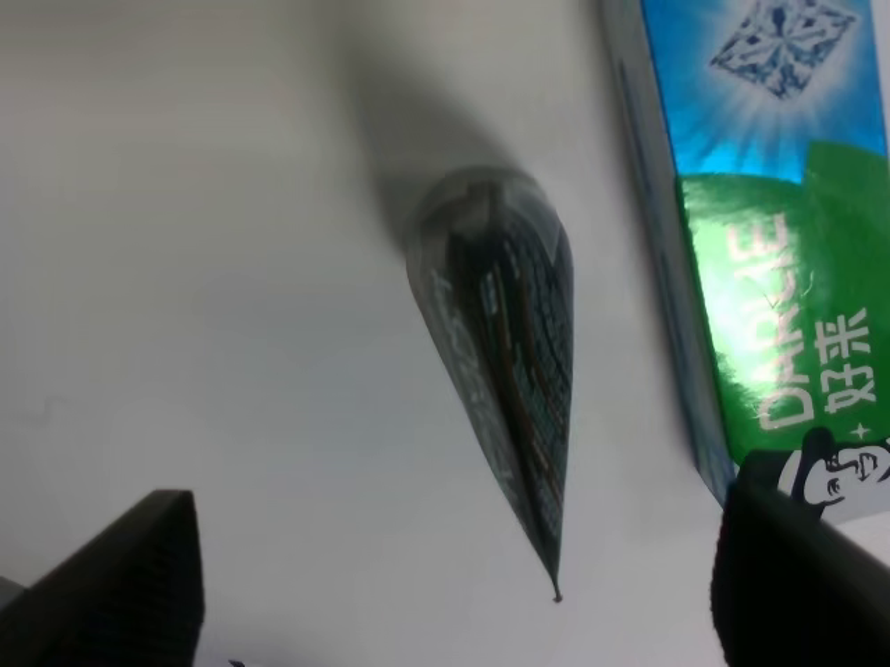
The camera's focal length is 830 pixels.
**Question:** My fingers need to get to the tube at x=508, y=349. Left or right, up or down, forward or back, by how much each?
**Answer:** 0.8 centimetres to the right, 1.1 centimetres up and 4.9 centimetres forward from the fingertips.

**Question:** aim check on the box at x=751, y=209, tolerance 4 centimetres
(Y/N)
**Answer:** N

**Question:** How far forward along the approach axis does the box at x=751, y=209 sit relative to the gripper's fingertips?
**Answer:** 11.9 centimetres ahead.

